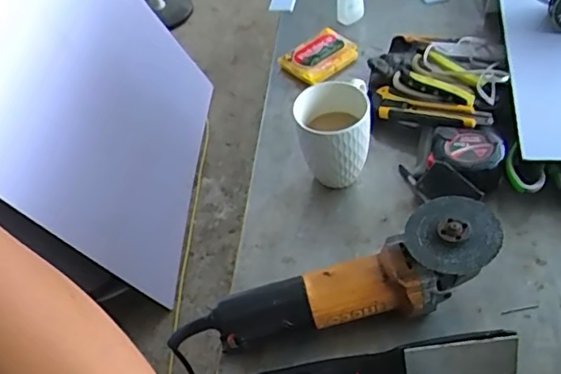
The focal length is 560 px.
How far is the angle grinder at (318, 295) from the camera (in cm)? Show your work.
Edges: (177, 355), (487, 205)
Actual span ~ 33.7 cm
Span in pixels = sqrt((487 - 177)**2 + (355 - 205)**2) = 344 px
Depth = focal length * actual span / span in pixels = 560 * 33.7 / 344 = 54.9 cm
